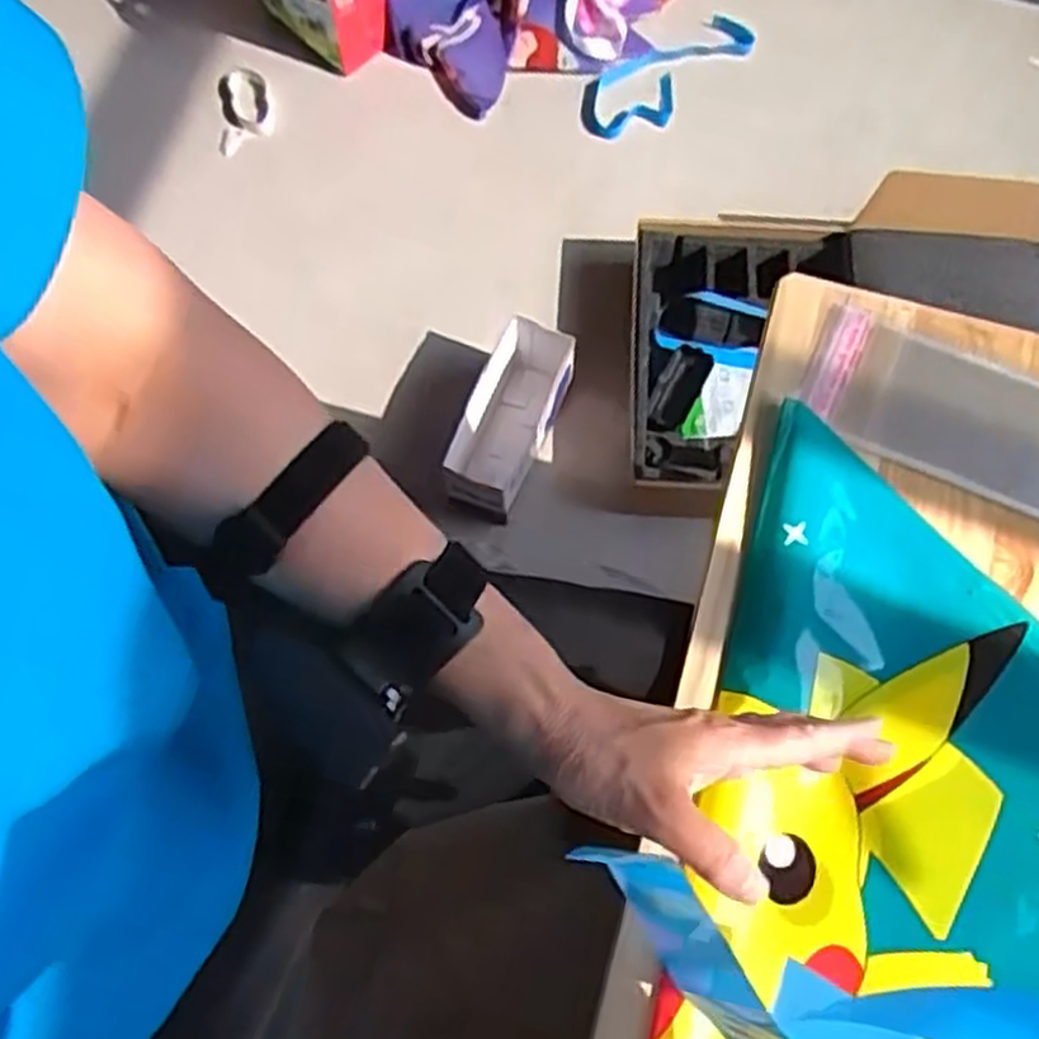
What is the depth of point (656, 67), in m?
1.265
